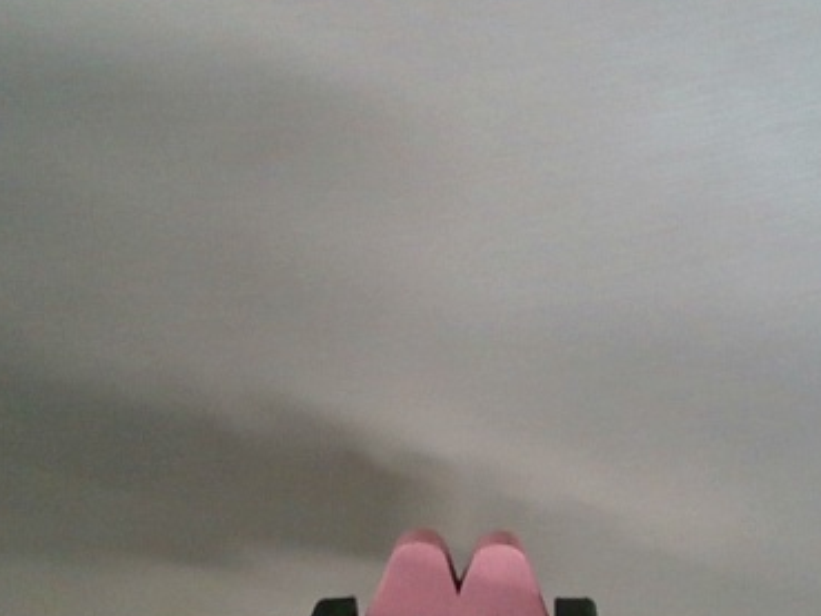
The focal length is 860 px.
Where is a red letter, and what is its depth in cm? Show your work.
Pixel: (457, 603)
Edge pixels: (371, 601), (545, 606)
Size in pixels = sqrt((545 - 371)^2 + (606 - 601)^2) = 174 px
Actual size: about 3.0 cm
Distance from the camera = focal length * actual size / size in pixels = 860 * 3.0 / 174 = 14.8 cm
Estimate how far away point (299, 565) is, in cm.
20.3
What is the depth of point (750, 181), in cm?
19.1
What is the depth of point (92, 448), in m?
0.191
